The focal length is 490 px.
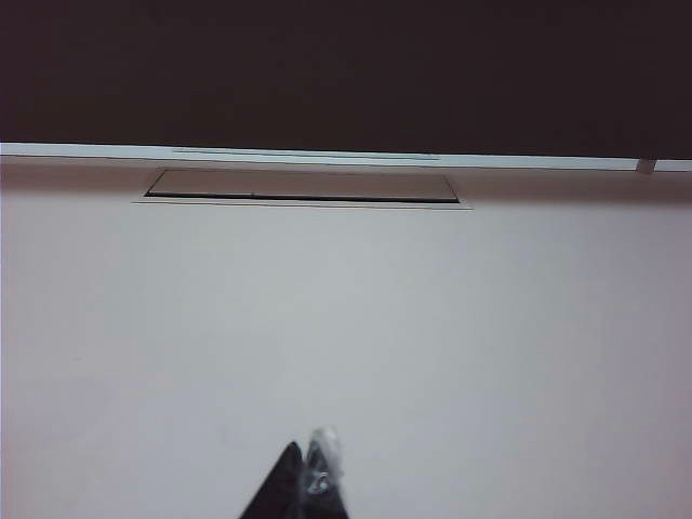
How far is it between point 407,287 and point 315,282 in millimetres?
80

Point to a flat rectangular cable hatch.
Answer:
(304, 187)

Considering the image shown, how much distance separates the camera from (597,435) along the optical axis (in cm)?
29.5

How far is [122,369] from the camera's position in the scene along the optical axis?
1.065 feet

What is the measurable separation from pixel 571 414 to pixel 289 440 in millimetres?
175

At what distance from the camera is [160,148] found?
0.696 m

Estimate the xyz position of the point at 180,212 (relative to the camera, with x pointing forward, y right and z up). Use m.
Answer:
(0.537, -0.188, 0.050)

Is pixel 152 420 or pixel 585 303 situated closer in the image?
pixel 152 420

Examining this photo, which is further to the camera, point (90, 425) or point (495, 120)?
point (495, 120)

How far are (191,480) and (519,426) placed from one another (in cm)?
18.9

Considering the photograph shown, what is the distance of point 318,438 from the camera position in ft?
0.932

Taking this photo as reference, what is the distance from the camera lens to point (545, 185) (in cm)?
66.1

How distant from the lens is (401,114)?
2.151ft

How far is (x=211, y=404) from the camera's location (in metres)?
0.301

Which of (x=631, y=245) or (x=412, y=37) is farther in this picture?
(x=412, y=37)

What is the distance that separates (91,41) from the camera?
590 mm

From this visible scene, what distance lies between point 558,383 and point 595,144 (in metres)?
0.480

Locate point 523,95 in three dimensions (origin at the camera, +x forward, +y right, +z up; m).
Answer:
(0.652, 0.226, 0.214)
